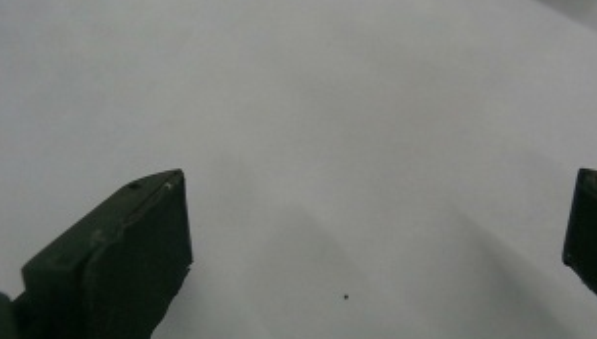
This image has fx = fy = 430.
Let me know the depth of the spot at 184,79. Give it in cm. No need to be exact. 15
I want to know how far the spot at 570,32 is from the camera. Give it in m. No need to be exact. 0.15
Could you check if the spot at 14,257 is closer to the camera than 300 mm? yes
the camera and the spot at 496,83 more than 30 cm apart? no
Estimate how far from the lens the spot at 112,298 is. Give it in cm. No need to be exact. 7
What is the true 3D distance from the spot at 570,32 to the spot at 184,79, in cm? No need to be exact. 14
